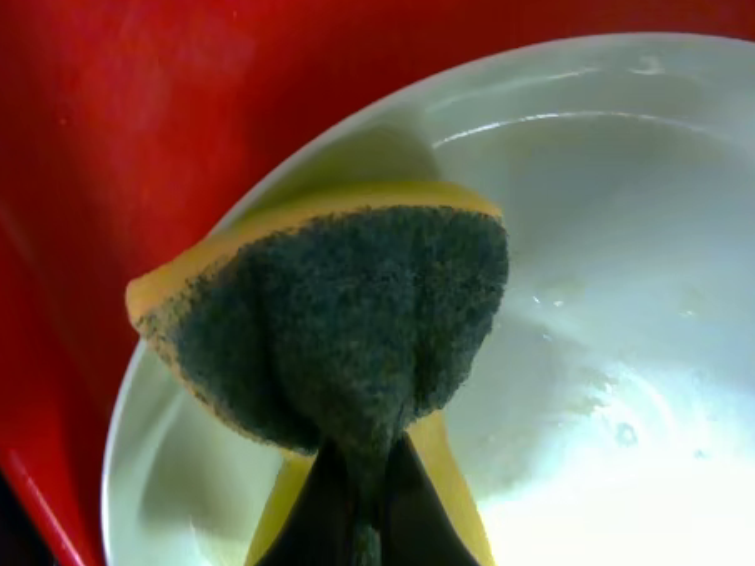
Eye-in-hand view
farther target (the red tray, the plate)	The plate
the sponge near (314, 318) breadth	5 cm
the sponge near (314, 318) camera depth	9 cm
